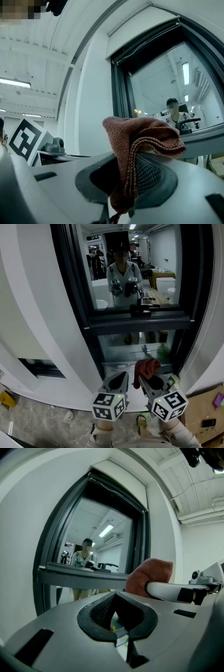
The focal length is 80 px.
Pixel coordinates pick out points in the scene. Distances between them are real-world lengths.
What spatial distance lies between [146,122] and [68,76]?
91.04 inches

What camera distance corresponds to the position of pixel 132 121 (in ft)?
0.327

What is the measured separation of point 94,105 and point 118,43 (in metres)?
0.615

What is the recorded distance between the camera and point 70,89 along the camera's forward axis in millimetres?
1301

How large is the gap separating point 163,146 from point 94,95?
0.456 m

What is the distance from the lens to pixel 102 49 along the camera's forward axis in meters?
0.677

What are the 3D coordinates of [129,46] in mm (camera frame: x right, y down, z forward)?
(121, -564, 535)

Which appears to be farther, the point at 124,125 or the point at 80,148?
the point at 80,148

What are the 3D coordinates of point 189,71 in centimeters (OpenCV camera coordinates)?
(207.4, -119.0, 130.8)

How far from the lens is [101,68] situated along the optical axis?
0.595 meters

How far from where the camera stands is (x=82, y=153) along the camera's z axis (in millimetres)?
332

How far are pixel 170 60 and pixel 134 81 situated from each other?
1501mm

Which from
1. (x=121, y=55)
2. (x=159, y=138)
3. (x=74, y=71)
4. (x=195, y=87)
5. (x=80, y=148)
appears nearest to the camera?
(x=159, y=138)

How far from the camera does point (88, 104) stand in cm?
43.0

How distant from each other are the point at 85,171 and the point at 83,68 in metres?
0.631

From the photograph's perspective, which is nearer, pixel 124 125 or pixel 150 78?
pixel 124 125

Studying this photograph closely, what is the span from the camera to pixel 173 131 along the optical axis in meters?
0.082

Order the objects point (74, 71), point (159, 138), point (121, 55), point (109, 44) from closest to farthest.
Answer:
point (159, 138) < point (121, 55) < point (109, 44) < point (74, 71)

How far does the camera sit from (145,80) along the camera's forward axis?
7.580ft

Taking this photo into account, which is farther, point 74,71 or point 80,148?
point 74,71

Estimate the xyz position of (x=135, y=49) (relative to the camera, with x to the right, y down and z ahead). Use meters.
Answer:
(0.168, -0.524, 0.513)

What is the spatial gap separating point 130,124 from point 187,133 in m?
0.345

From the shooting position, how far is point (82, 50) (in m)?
1.211
